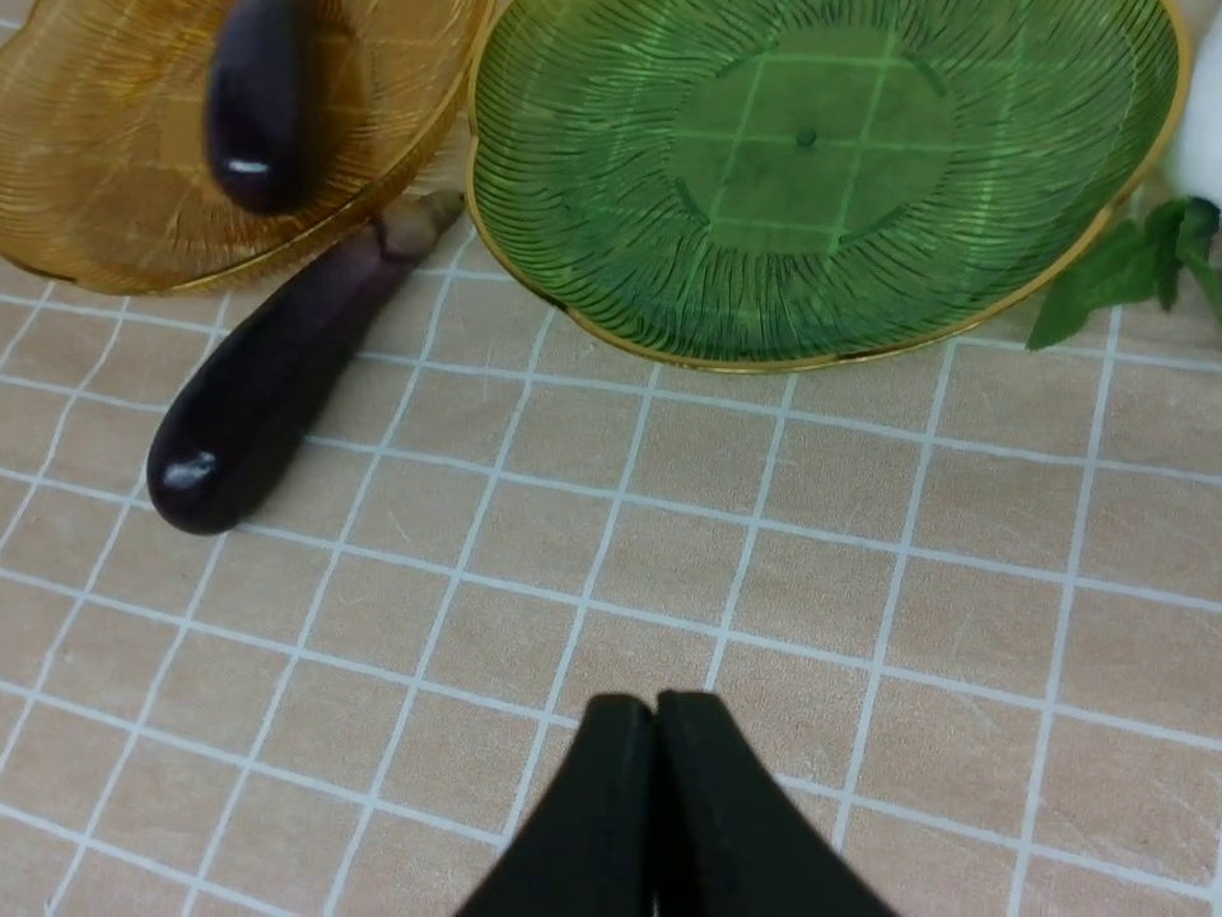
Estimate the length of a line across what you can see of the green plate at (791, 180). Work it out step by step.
Real size ≈ 21.5 cm
Edge pixels: (470, 185), (1136, 185)
Size in pixels = 1136 − 470 = 666 px
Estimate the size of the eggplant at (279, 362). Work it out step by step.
Real size ≈ 14.2 cm
Edge pixels: (170, 525), (381, 212)
Size in pixels = √((381 − 170)² + (525 − 212)²) = 377 px
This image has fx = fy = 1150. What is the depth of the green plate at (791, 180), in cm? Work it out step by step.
Distance from the camera = focal length × real size ÷ size in pixels = 1150 × 21.5 ÷ 666 = 37.1 cm
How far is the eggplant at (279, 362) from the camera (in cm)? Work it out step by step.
Distance from the camera = focal length × real size ÷ size in pixels = 1150 × 14.2 ÷ 377 = 43.3 cm
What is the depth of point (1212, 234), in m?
0.339
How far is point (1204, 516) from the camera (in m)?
0.322
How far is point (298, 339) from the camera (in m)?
0.423
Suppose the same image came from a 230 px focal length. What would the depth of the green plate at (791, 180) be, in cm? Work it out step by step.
Distance from the camera = focal length × real size ÷ size in pixels = 230 × 21.5 ÷ 666 = 7.4 cm
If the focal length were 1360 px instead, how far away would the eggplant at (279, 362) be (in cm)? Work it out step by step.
Distance from the camera = focal length × real size ÷ size in pixels = 1360 × 14.2 ÷ 377 = 51.2 cm
